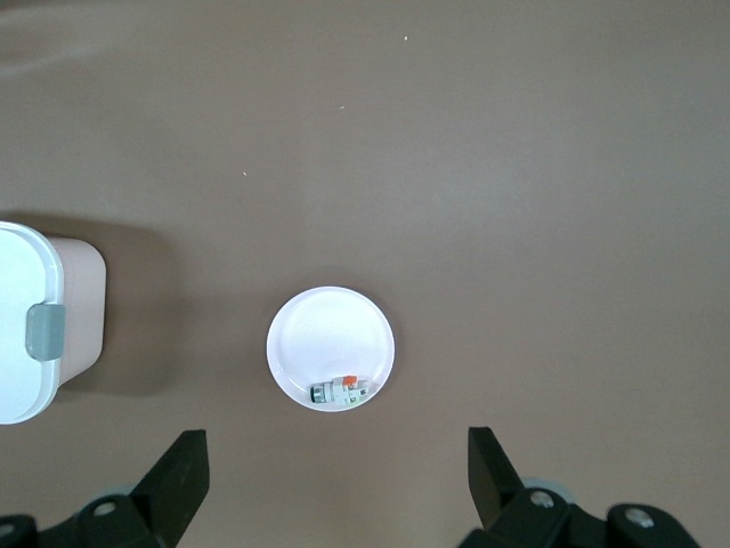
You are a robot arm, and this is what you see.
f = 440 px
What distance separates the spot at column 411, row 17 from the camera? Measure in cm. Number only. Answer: 60.4
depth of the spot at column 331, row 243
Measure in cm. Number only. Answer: 63.7
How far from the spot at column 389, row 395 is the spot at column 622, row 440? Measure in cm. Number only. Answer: 35.5
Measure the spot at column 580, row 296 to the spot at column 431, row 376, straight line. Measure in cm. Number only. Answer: 24.4
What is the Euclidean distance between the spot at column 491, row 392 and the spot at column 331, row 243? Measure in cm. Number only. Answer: 32.1
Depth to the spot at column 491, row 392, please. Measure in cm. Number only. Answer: 65.3
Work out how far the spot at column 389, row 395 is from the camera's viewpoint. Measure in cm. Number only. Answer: 65.7
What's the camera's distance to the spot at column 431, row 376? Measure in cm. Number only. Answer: 65.3
